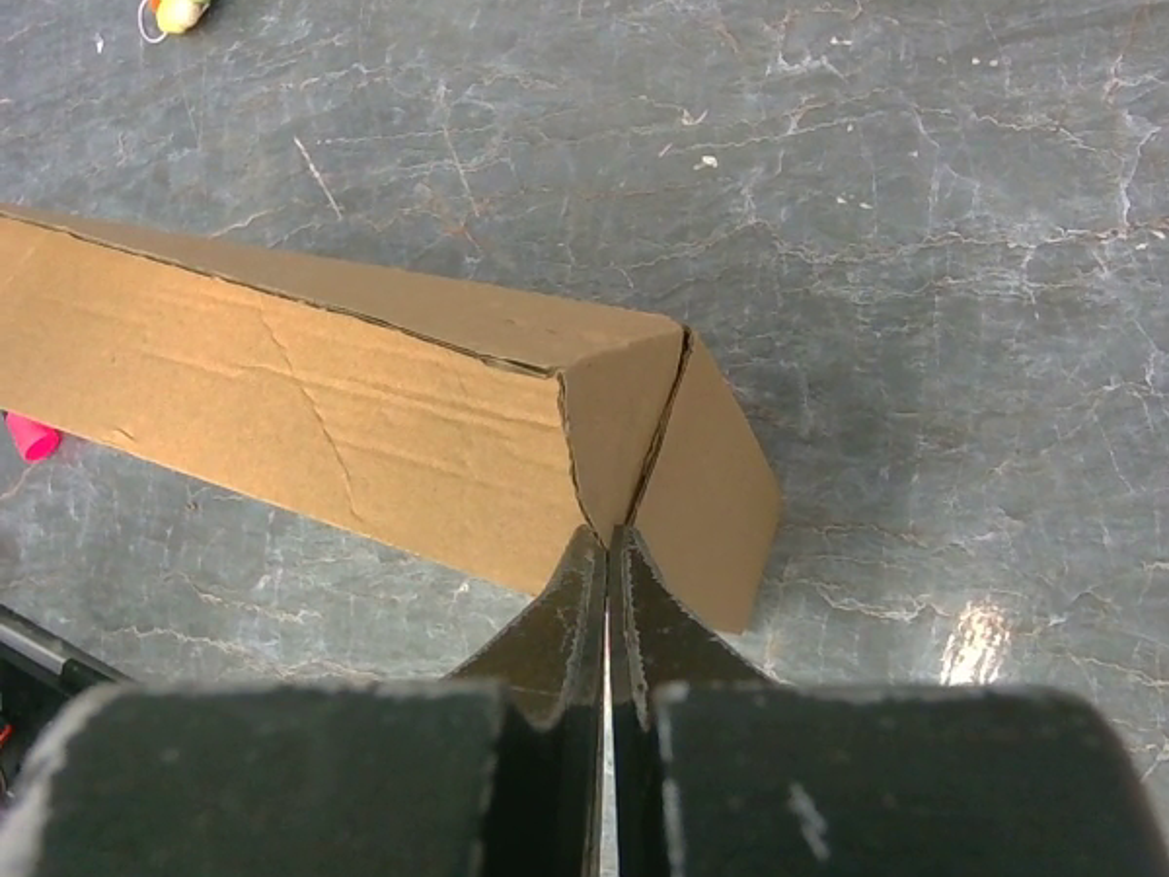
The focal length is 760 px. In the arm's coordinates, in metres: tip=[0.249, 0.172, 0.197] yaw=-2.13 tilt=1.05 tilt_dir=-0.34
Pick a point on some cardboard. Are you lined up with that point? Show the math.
Cardboard: at (456, 421)
Where the gripper would land, going straight down: (722, 545)
Gap right in the image: about -0.037 m
Gap up in the image: about 0.027 m
Image right, in the arm's axes = (cos(yaw), sin(yaw)) = (cos(-2.13), sin(-2.13)) = (-0.531, -0.848)
Image up, in the arm's axes = (-sin(yaw), cos(yaw)) = (0.848, -0.531)
Move = gap right * image right + gap up * image up = -0.037 * (-0.531, -0.848) + 0.027 * (0.848, -0.531) = (0.043, 0.017) m
Goal = tip + move = (0.249, 0.172) + (0.043, 0.017) = (0.292, 0.189) m
Length of the move = sqrt(0.043^2 + 0.017^2) = 0.046 m
Lined up (within 0.02 m)? 0.046 >= 0.02, so no
